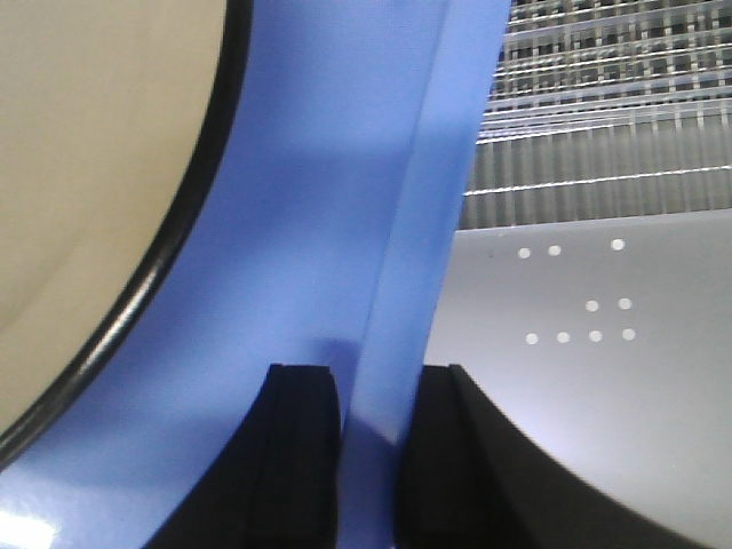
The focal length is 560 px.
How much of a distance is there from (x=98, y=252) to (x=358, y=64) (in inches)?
2.92

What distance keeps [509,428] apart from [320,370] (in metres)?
0.035

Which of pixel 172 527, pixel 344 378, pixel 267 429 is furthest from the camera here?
pixel 344 378

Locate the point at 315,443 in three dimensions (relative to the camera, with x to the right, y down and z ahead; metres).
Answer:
(-0.007, 0.028, 0.084)

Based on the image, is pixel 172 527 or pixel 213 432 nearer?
pixel 172 527

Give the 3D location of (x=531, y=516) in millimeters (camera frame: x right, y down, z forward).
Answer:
(19, 29, 64)

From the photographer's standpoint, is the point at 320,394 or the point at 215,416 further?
the point at 215,416

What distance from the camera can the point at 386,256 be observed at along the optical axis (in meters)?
0.114

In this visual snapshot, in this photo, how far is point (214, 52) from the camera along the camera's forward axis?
114 mm

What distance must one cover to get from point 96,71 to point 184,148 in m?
0.030

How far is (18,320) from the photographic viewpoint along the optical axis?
0.114m

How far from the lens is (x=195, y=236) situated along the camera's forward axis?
0.467 ft

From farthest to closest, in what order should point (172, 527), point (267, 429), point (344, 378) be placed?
point (344, 378)
point (267, 429)
point (172, 527)

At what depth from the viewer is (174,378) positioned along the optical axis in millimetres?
140

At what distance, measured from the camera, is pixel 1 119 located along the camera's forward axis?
13.0cm

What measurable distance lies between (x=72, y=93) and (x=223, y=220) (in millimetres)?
43

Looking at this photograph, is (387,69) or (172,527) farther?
(387,69)

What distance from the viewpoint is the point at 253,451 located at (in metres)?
0.082

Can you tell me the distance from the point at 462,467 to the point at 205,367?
0.078 metres

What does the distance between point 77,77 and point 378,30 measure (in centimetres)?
7.0

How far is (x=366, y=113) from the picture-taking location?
140 millimetres

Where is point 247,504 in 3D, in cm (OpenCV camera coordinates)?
(-1.5, 3.1, 7.0)

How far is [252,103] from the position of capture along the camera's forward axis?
143mm
